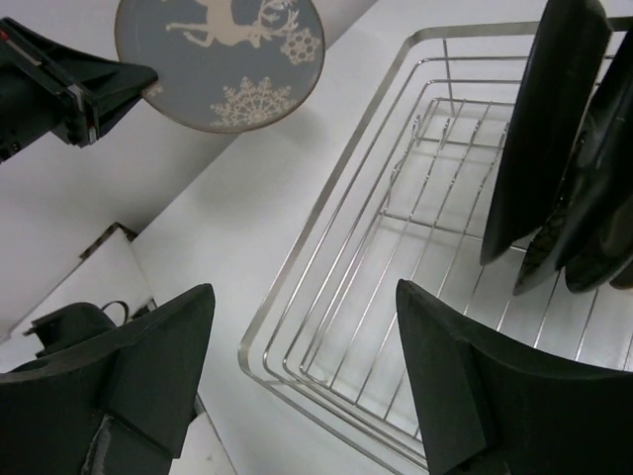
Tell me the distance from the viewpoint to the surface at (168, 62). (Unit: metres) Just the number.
0.395
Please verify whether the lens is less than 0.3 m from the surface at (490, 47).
no
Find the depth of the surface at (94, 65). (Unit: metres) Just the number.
0.352
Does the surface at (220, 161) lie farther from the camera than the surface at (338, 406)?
yes
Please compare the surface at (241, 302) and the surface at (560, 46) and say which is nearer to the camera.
surface at (560, 46)
